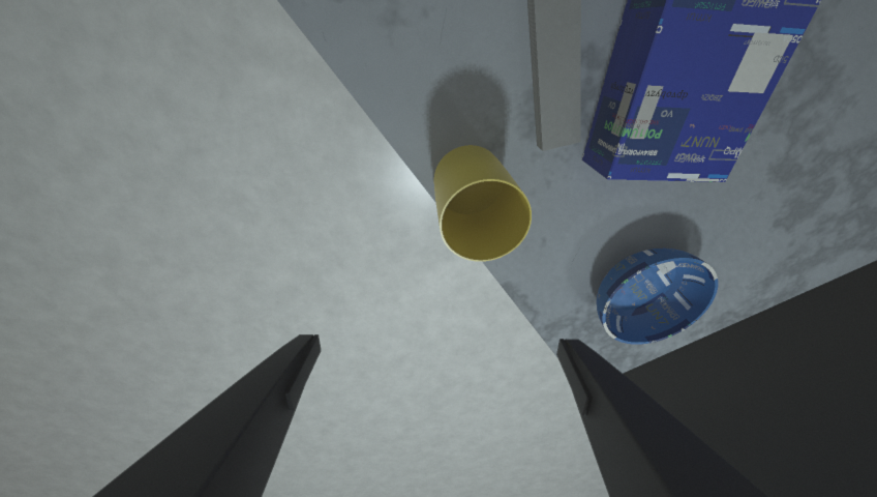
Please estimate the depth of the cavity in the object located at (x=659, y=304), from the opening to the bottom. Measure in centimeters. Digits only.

3

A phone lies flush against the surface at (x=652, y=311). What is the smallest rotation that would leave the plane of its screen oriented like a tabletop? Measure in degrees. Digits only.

51

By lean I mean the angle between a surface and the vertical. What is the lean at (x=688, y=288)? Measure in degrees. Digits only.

29

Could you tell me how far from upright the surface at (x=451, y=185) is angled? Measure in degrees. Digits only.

0

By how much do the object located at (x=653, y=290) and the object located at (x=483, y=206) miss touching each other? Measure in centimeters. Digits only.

13

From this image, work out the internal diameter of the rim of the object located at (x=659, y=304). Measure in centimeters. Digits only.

10

